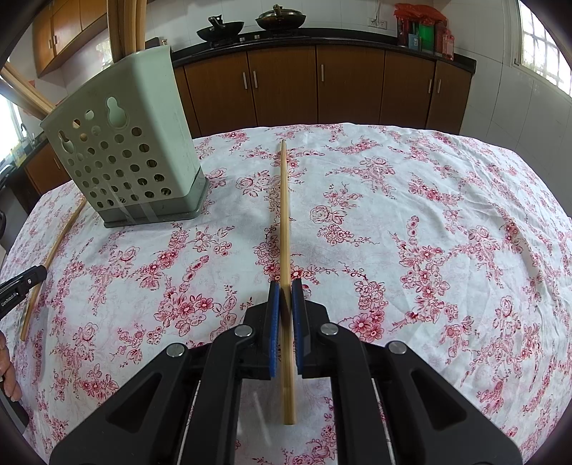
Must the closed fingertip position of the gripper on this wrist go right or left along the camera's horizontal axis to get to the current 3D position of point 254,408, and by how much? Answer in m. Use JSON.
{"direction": "left", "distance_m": 0.018}

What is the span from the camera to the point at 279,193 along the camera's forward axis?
0.634 feet

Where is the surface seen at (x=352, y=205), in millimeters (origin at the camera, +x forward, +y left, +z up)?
(179, -56, 23)

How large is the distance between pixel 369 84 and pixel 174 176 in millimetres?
1366

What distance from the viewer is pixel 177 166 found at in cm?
15.0

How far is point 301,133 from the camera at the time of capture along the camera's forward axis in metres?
0.271

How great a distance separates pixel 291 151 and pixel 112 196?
0.646 ft

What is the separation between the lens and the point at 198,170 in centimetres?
19.0

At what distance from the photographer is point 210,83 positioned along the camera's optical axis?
101.8 cm

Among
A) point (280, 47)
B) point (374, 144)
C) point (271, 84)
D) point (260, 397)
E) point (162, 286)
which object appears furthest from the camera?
point (271, 84)

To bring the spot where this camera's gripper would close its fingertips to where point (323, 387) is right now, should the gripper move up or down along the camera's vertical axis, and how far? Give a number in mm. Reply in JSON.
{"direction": "down", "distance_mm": 44}

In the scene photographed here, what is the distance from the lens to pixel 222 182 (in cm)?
21.1

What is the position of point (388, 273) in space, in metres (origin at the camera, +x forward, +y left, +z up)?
(0.134, -0.068, -0.027)

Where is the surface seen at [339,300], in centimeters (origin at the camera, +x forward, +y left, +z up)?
(12.5, -3.2, -4.1)

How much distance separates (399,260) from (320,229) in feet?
0.205

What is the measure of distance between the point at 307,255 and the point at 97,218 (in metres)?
0.257

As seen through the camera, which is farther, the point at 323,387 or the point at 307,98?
the point at 307,98

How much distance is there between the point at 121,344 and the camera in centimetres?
10.7

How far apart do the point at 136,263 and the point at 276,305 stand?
0.133 m

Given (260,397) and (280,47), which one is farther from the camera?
(280,47)

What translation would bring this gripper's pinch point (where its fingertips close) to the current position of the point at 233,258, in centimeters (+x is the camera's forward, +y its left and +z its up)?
(2.2, 3.8, 1.8)

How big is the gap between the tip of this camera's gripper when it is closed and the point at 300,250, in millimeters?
35

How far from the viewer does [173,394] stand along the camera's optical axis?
0.153ft

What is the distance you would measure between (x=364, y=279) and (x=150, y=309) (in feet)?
0.480

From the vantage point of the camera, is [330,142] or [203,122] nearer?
[330,142]

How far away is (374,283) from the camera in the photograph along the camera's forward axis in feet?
0.426

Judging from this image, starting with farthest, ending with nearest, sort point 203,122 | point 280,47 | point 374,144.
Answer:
point 203,122 > point 280,47 > point 374,144
